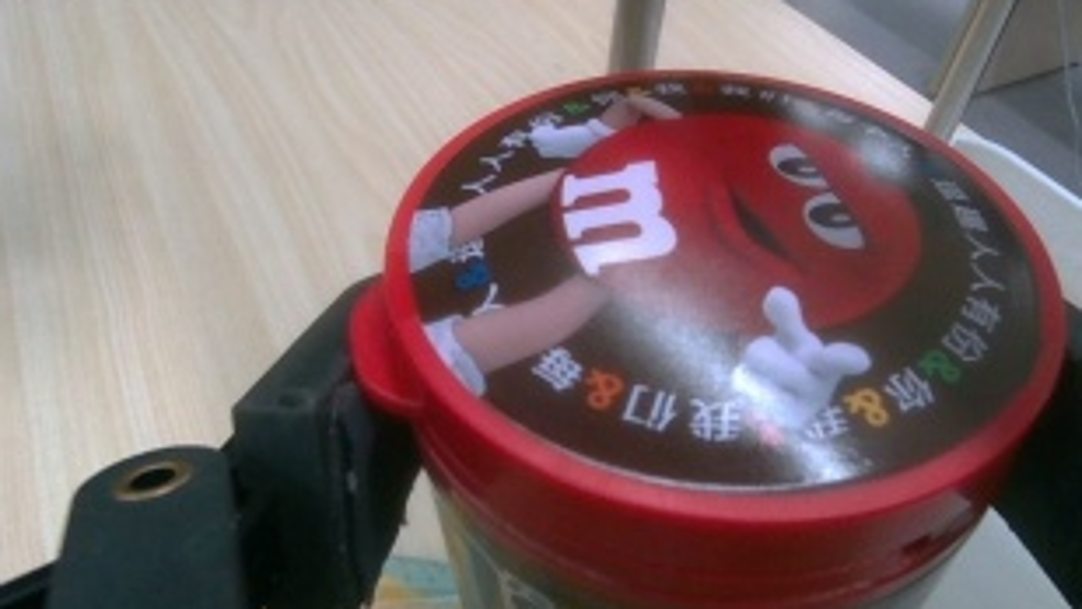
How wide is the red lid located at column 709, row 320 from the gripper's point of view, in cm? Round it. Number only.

6

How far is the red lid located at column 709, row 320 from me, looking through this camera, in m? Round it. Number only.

0.07

